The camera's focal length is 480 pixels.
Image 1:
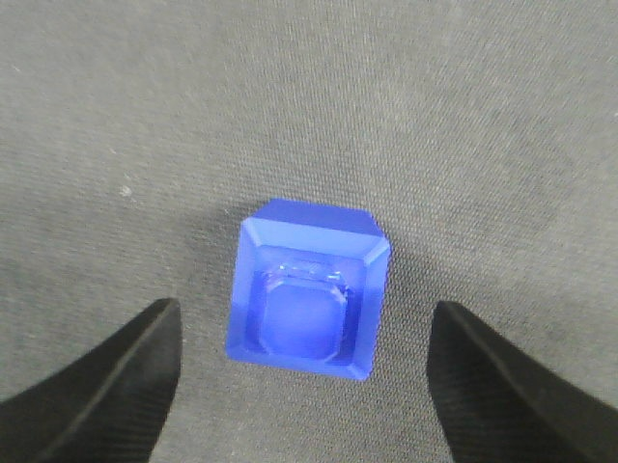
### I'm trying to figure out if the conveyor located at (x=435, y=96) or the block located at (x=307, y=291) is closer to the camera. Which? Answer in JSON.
{"estimate": "block"}

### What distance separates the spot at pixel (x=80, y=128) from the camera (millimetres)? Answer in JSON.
{"estimate_mm": 212}

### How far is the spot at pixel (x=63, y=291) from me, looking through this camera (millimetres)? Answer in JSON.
{"estimate_mm": 219}

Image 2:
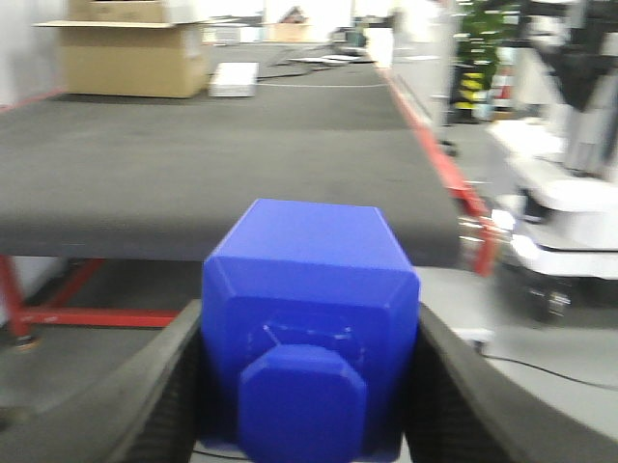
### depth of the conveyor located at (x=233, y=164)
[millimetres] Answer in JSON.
{"estimate_mm": 1033}

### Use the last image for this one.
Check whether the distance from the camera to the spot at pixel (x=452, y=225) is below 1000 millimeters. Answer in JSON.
{"estimate": true}

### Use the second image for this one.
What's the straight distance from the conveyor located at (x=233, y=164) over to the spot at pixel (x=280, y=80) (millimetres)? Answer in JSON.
{"estimate_mm": 1194}

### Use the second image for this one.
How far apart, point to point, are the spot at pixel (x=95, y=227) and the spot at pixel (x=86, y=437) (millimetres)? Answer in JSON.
{"estimate_mm": 793}

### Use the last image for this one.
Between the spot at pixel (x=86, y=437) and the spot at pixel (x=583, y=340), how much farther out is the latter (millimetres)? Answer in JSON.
{"estimate_mm": 1684}

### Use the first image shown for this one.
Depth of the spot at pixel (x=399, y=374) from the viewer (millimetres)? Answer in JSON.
{"estimate_mm": 214}

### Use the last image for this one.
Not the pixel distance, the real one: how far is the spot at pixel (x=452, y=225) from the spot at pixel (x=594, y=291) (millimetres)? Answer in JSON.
{"estimate_mm": 1603}

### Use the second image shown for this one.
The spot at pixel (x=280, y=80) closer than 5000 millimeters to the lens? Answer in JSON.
{"estimate": true}

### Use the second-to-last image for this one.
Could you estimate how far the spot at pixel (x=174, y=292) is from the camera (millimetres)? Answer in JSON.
{"estimate_mm": 216}

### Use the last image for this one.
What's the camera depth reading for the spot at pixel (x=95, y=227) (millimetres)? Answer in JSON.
{"estimate_mm": 788}

